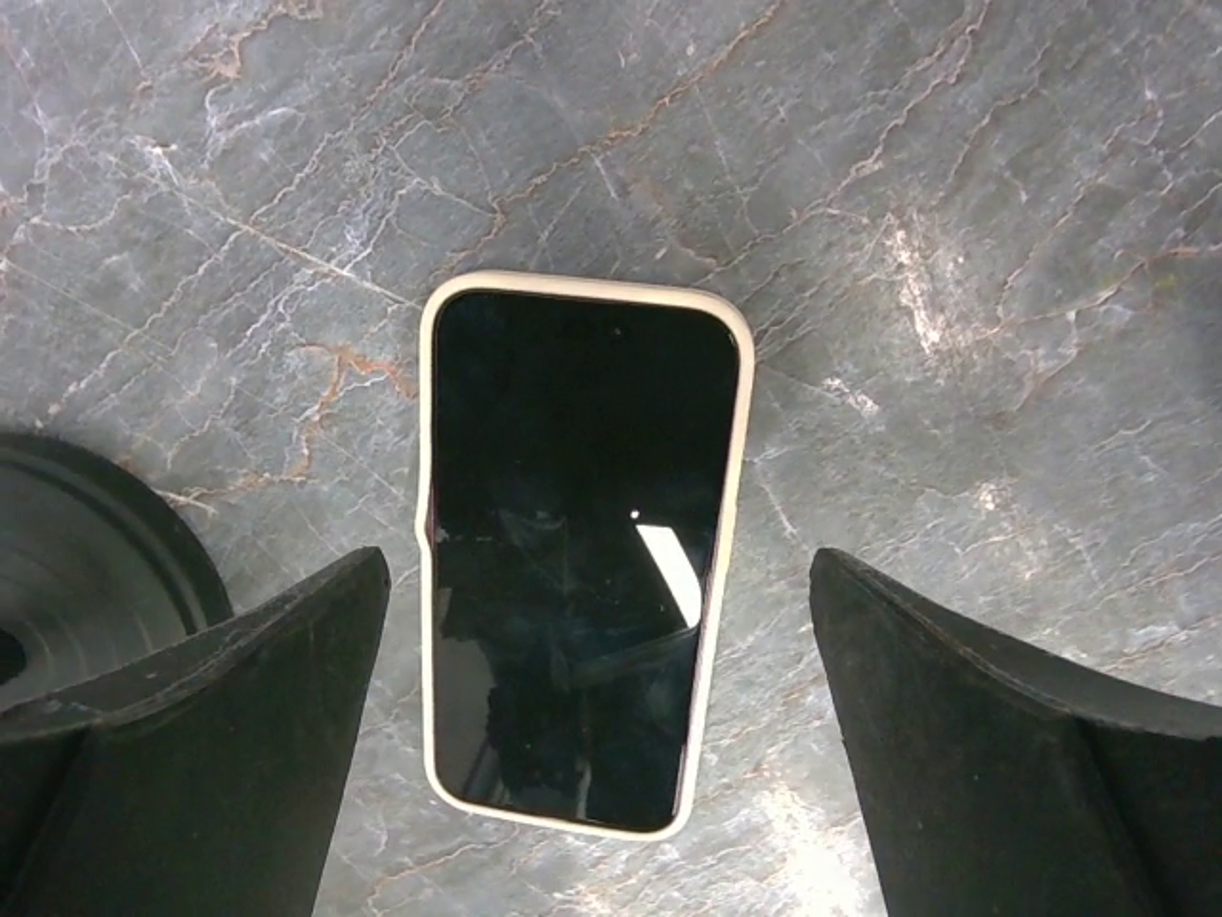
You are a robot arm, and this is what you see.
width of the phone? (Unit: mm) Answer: 76
